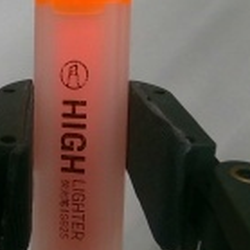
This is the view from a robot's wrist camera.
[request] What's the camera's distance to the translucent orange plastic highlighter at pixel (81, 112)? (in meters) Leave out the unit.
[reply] 0.087
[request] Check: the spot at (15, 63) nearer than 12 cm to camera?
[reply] No.
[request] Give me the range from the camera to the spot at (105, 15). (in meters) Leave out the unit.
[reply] 0.083
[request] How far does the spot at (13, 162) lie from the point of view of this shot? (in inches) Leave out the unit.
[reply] 2.8
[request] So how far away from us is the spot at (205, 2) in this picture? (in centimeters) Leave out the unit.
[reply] 28.0
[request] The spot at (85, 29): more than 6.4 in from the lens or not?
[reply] No.
